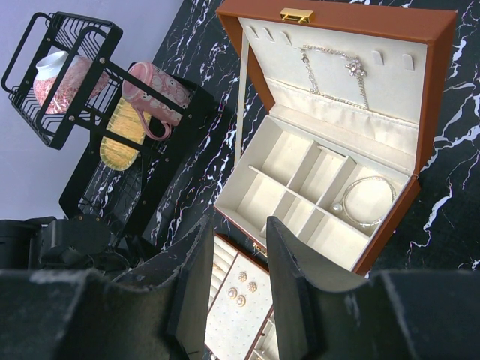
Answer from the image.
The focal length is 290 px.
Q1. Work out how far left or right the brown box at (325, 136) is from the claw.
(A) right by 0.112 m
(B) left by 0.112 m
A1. A

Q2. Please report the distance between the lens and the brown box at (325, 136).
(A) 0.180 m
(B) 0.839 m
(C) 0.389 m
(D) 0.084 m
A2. C

